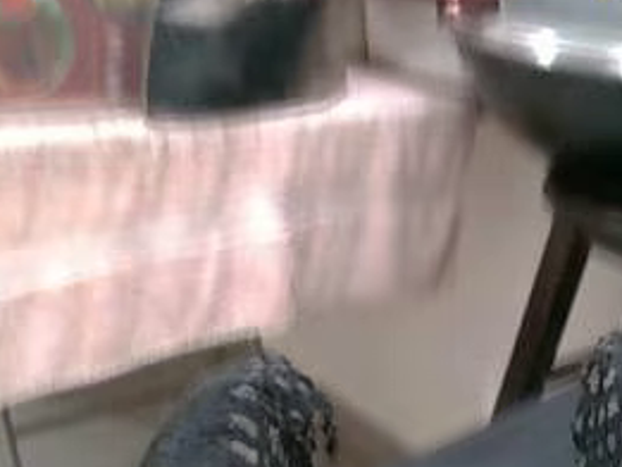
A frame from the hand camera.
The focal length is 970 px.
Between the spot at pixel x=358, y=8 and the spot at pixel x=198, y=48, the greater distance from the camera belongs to the spot at pixel x=358, y=8.
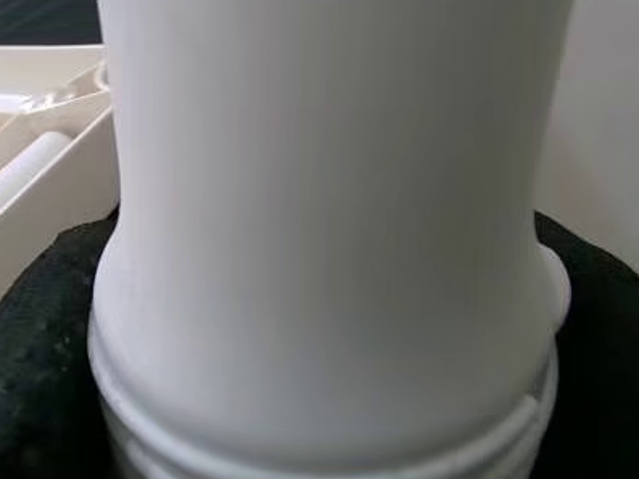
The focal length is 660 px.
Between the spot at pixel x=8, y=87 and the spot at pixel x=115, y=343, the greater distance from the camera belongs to the spot at pixel x=8, y=87.
